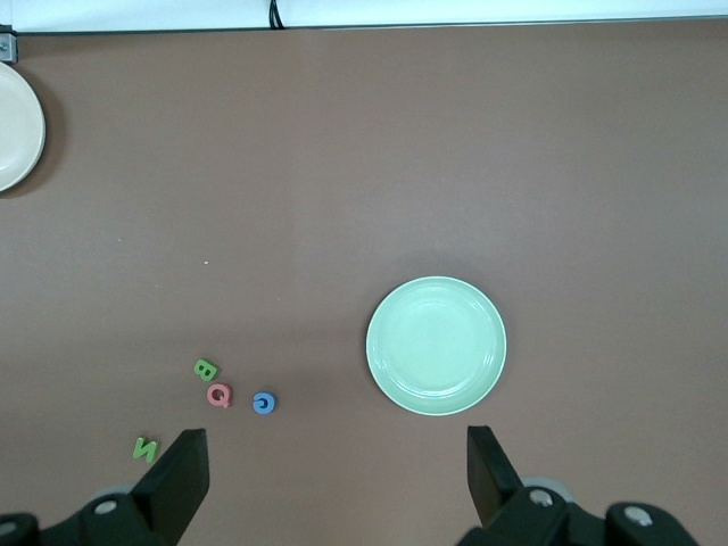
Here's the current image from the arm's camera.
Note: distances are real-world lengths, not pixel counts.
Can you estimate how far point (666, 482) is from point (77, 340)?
Approximately 35.4 inches.
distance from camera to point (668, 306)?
I'd estimate 25.2 inches.
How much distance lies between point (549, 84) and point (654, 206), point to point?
Around 9.3 inches.
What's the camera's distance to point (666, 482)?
Estimated at 25.4 inches.
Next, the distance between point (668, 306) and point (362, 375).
My estimate is 18.2 inches.
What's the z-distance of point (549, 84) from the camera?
Somewhere near 25.2 inches.
